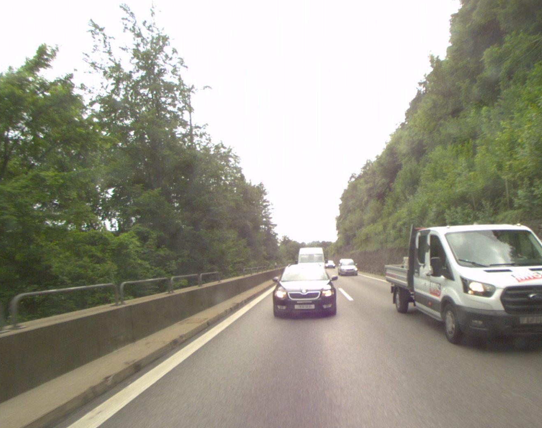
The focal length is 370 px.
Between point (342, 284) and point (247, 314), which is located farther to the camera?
point (342, 284)

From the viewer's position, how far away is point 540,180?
33.6 ft

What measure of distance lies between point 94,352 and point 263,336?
3569 mm

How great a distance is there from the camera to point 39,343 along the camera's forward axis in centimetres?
469

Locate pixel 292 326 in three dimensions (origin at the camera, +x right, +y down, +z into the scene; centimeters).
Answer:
(57, 287, 915)

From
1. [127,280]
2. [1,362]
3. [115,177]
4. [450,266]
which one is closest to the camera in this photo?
[1,362]

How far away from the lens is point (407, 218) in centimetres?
2499

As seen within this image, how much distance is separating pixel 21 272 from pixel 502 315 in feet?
44.4

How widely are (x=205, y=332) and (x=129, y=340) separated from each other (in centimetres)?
231

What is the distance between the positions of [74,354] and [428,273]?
21.5 feet

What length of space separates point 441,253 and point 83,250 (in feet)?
51.9

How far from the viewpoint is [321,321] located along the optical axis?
31.6 feet

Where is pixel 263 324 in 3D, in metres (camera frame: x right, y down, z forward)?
(-0.15, 2.98, 9.75)

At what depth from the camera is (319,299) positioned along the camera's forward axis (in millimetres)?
10841

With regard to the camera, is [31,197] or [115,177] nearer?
[31,197]

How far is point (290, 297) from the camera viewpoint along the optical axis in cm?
960

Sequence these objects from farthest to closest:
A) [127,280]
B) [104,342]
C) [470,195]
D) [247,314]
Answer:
[127,280] > [470,195] > [247,314] > [104,342]

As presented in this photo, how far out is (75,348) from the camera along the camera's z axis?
529 centimetres

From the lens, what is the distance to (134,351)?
6.77m

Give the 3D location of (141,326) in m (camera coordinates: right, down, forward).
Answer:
(-2.44, 2.19, 7.23)

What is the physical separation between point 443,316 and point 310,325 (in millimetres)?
3427

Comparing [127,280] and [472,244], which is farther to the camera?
[127,280]

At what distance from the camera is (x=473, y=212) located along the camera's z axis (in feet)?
51.3
